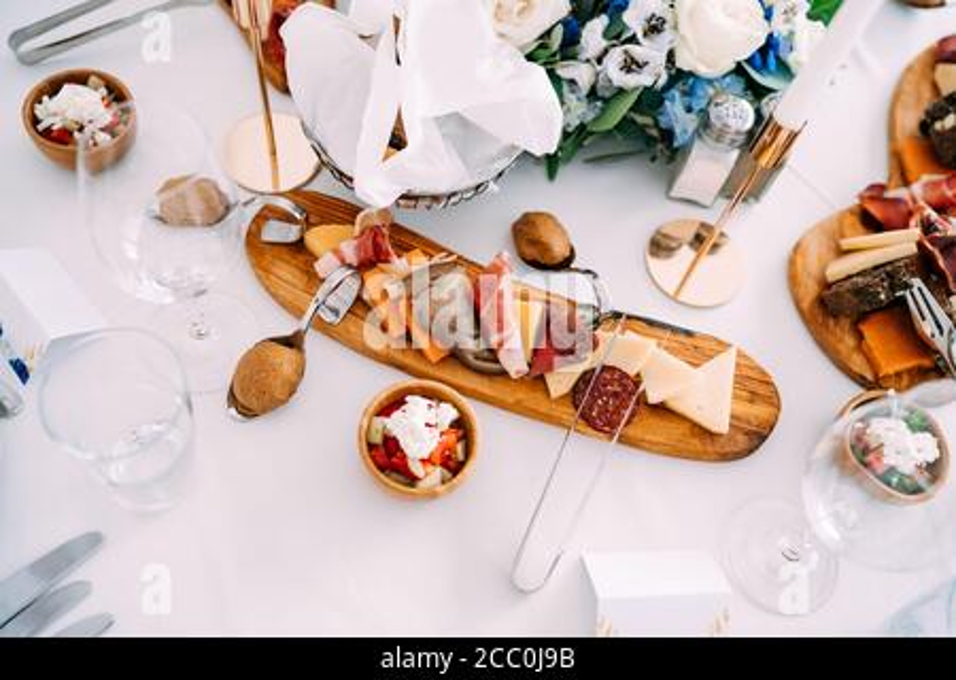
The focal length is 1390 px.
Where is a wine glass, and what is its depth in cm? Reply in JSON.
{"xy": [173, 236], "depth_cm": 96.5}
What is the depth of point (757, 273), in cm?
111.5
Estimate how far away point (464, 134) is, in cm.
103.8
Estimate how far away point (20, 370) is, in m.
0.971
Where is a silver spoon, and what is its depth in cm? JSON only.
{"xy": [326, 311], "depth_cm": 103.7}
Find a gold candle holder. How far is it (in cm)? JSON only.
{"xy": [708, 245], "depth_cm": 105.7}
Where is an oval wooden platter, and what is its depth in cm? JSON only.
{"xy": [527, 392], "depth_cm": 102.7}
